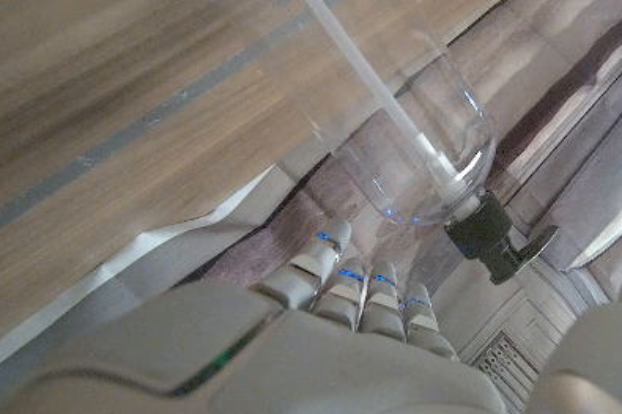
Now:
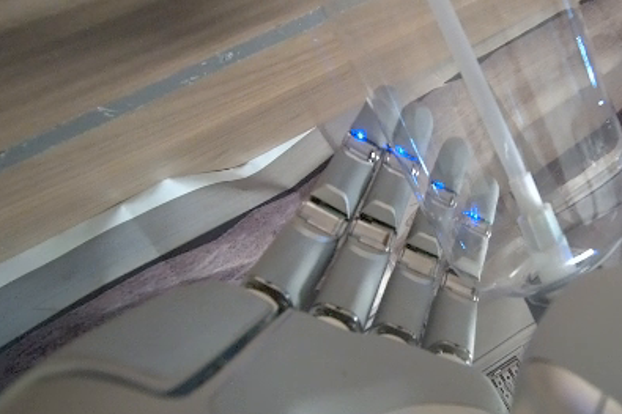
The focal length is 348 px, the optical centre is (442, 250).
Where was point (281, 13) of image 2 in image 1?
[223, 50]
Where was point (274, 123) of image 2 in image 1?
[235, 162]
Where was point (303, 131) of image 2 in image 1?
[263, 169]
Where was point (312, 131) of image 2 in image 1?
[272, 168]
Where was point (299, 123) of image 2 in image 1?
[259, 161]
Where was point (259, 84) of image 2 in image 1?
[214, 121]
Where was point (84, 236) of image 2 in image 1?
[70, 302]
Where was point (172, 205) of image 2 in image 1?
[150, 257]
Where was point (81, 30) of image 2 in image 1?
[62, 84]
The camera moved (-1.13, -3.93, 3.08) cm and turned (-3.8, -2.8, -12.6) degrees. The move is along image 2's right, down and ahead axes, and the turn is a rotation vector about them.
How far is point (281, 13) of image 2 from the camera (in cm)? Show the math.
In image 1: (223, 50)
Lens distortion: small, but non-square pixels can throw off triangulation
Depth ≈ 17.9 cm
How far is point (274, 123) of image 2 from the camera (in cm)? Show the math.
In image 1: (235, 162)
Lens distortion: small, but non-square pixels can throw off triangulation
Depth ≈ 34.2 cm
